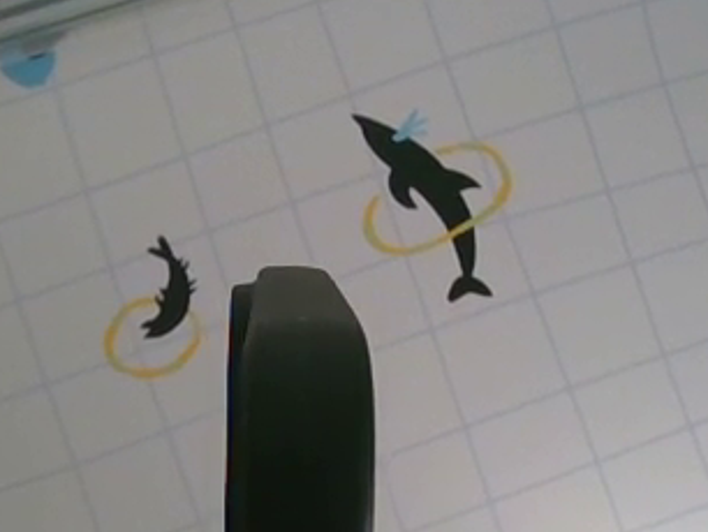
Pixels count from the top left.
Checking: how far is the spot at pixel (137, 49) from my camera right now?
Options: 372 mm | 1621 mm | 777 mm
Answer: 777 mm
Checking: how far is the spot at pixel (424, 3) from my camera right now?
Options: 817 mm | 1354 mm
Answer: 817 mm
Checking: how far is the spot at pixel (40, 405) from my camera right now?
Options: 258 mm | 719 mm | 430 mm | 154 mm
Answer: 719 mm
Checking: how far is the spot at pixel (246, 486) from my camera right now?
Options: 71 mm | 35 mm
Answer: 71 mm
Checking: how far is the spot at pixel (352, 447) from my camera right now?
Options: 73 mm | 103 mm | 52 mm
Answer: 73 mm
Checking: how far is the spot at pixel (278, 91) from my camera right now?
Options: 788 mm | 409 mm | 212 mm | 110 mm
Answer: 788 mm
